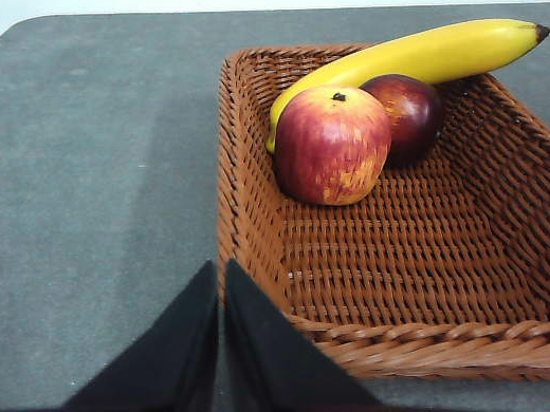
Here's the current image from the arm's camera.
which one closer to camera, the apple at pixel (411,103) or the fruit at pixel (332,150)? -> the fruit
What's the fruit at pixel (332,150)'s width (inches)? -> approx. 2.6 in
